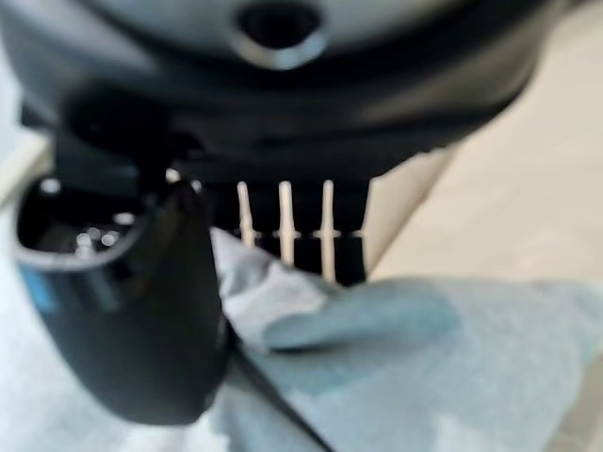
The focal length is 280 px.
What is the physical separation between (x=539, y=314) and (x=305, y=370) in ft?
0.339

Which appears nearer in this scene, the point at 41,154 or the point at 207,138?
the point at 207,138

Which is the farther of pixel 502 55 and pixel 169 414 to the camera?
pixel 169 414

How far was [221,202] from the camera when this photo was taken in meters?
0.108

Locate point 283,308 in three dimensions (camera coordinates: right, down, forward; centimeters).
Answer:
(-0.6, 2.3, 8.9)

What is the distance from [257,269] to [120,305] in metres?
0.053

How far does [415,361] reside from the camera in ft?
0.320

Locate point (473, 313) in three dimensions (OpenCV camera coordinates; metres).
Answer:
(0.068, 0.030, 0.112)

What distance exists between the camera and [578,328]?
116 mm

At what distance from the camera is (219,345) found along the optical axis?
0.254 ft

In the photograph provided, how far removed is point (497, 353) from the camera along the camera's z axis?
108 millimetres

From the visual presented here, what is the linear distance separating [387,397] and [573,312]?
9.3 cm

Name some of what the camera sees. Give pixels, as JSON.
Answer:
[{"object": "cushion", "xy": [395, 359]}]

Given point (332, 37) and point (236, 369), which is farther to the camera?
point (236, 369)

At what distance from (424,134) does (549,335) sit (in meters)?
0.108

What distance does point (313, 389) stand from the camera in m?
0.085

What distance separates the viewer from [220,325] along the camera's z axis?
7.7 centimetres

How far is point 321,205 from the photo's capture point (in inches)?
4.33
